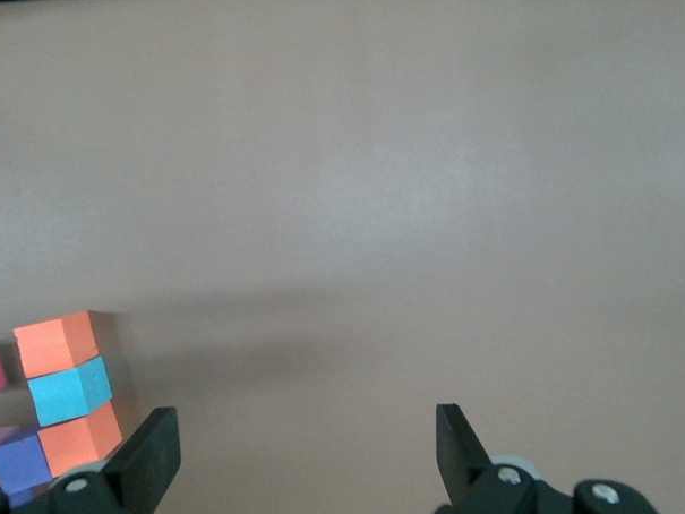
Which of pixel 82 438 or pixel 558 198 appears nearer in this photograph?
pixel 82 438

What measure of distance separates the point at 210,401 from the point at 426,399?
291 millimetres

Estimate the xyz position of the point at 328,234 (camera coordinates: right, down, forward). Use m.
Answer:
(-0.018, -0.029, 0.581)

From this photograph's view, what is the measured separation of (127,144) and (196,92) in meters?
0.114

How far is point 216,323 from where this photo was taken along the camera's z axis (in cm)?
58.1

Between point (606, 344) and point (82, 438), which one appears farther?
point (606, 344)

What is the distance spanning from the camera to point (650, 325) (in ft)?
1.964

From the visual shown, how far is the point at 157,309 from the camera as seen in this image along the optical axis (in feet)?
1.897

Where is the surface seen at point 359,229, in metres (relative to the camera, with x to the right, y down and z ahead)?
(0.022, -0.037, 0.581)

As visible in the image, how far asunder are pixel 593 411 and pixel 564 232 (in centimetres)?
25.0

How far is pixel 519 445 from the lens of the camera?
0.600 meters

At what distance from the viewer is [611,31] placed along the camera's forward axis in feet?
1.902

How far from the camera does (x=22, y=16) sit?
1.827ft

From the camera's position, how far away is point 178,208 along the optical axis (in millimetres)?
573

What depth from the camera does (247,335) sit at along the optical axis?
583 millimetres

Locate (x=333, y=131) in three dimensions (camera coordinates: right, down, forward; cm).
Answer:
(-1.2, -16.5, 57.5)

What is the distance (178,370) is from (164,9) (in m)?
0.476

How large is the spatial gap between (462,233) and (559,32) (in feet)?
0.978

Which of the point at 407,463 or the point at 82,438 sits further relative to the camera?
the point at 407,463

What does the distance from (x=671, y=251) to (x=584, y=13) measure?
34.2 centimetres

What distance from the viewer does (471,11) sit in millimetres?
574
